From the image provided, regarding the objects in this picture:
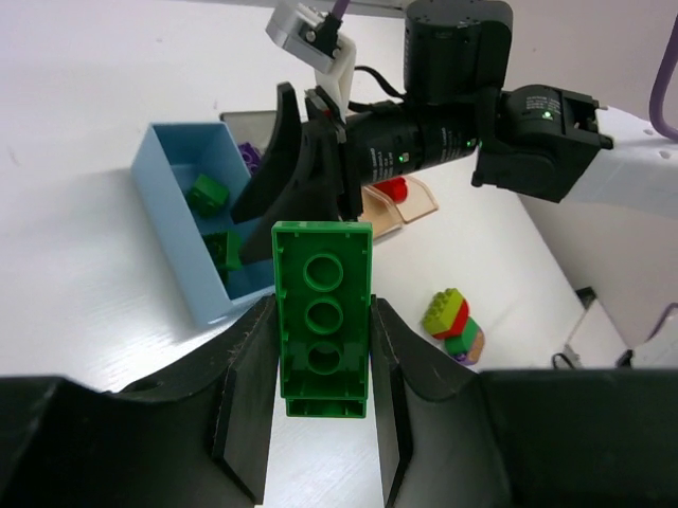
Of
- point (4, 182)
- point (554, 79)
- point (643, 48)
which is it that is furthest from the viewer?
point (554, 79)

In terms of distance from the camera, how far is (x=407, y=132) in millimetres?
304

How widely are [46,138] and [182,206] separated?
0.490 feet

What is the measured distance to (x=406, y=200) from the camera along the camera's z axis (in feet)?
1.857

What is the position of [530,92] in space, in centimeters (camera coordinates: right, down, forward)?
(14.3, -12.3, 31.4)

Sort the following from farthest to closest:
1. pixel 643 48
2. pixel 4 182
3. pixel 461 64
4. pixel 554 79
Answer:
1. pixel 554 79
2. pixel 643 48
3. pixel 4 182
4. pixel 461 64

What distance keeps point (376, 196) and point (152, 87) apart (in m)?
0.275

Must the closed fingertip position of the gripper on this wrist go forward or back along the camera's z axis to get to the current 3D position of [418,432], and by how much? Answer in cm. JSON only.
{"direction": "back", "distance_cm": 9.3}

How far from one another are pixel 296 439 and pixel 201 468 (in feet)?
1.141

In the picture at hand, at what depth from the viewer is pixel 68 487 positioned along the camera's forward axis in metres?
0.039

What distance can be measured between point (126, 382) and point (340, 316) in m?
0.266

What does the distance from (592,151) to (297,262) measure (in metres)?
0.251

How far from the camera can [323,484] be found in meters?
0.383

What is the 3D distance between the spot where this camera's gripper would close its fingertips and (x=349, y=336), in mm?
16

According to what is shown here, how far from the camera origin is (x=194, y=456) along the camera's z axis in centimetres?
6.2

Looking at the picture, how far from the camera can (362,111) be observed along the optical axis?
0.307m

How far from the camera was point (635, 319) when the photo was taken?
0.815 m

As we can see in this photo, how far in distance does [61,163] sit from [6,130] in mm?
45

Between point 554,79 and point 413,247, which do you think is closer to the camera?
point 413,247

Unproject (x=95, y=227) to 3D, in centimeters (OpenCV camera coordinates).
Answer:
(-21.2, -2.4, 35.2)

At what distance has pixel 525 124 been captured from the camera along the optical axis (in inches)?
11.47

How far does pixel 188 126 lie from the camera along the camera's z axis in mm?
361

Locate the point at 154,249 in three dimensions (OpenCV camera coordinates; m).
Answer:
(-0.171, -0.005, 0.374)

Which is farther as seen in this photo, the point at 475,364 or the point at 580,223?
the point at 580,223

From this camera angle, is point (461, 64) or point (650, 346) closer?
point (461, 64)

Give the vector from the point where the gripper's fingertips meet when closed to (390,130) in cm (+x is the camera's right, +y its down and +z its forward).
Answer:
(4.1, -10.8, 15.1)

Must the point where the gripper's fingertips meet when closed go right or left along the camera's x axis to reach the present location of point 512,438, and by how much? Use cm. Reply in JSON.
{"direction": "right", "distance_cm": 2.1}
